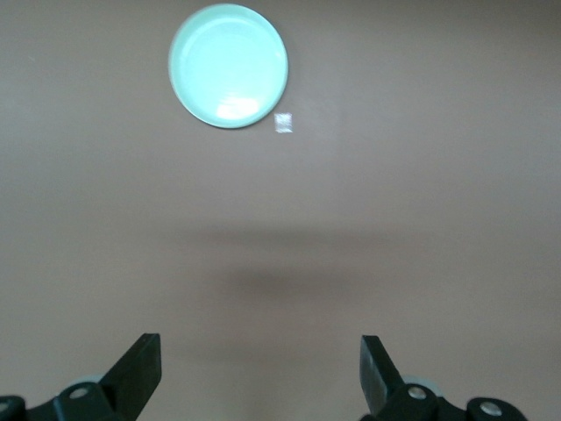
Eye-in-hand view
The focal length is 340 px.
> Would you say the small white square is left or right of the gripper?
right
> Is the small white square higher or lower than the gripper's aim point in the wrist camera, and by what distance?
up by 18.3 centimetres
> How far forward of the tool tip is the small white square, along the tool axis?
40.7 centimetres
